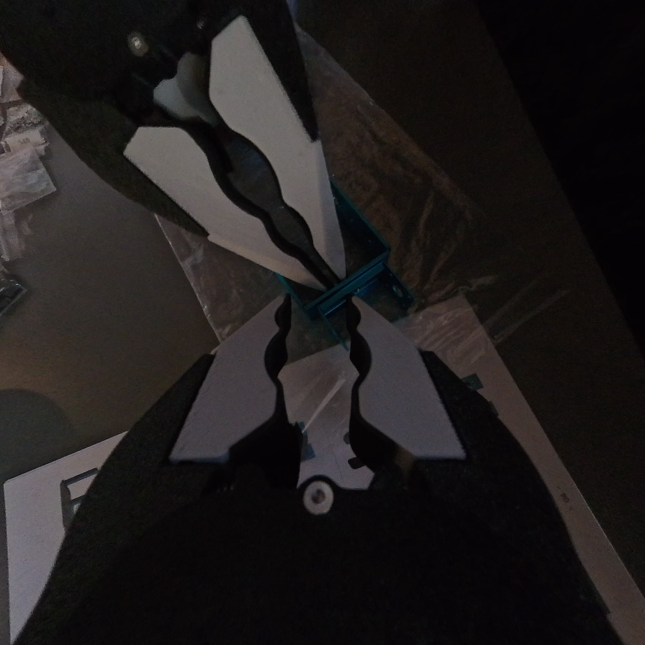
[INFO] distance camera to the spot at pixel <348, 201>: 14.6 cm
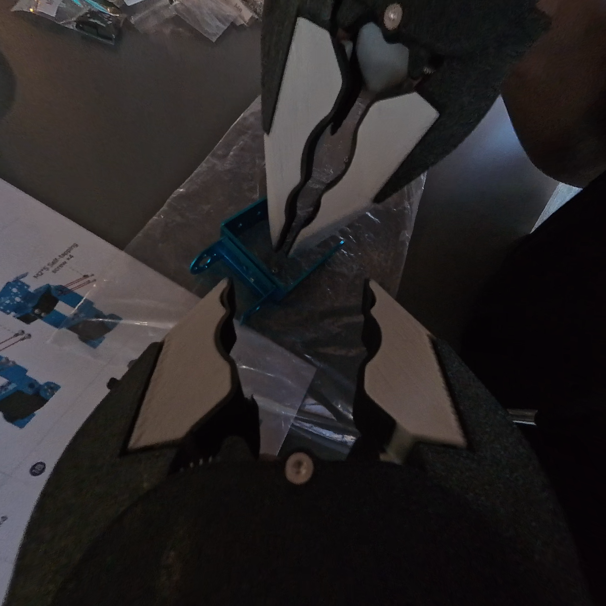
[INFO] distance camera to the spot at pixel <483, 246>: 25.8 cm
